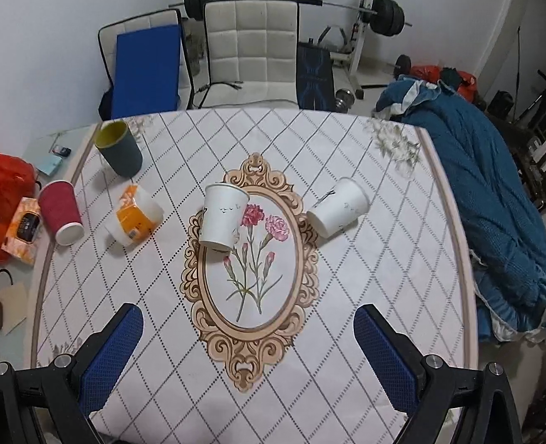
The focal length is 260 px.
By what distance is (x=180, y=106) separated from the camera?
965mm

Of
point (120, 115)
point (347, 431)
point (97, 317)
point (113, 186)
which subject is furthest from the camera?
point (120, 115)

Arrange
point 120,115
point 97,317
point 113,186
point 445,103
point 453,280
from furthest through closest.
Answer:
point 445,103 → point 120,115 → point 113,186 → point 453,280 → point 97,317

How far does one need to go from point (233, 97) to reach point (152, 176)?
72.1 centimetres

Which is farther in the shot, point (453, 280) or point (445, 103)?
point (445, 103)

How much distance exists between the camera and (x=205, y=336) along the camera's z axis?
0.338 m

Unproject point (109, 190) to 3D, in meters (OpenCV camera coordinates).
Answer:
(-0.325, -0.067, 0.438)

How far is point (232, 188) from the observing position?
0.370m

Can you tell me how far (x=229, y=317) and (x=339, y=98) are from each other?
5.338 feet

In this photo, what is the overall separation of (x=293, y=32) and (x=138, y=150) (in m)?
0.862

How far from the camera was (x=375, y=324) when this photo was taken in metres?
0.093

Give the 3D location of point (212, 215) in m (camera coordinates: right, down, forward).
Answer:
(-0.087, -0.009, 0.360)

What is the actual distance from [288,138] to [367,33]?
207.1cm

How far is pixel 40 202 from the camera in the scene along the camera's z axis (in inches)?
13.36

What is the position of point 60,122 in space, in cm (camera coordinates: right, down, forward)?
(-77.4, -38.9, 65.9)

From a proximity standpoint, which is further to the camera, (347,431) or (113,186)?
(113,186)

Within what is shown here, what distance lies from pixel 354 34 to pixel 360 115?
734 millimetres

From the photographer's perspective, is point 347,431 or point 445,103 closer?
point 347,431

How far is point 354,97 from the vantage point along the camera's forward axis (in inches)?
63.47

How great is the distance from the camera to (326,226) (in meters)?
0.376

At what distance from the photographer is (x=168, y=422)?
270 mm

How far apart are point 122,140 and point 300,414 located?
523mm

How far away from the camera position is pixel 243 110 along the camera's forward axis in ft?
1.781
